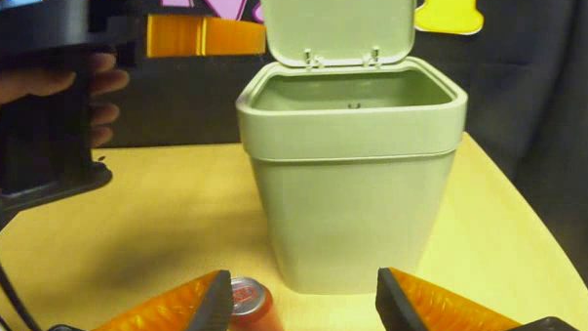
In this image, is point 506,249 over 9.1 inches away from the camera?
yes

Please give distance of point 506,249 from point 221,87. Tell me briefly.
Around 25.5 inches.

Could you estimate how far point 527,38 is from the camera? Tell me briefly.
It's roughly 19.4 inches from the lens.

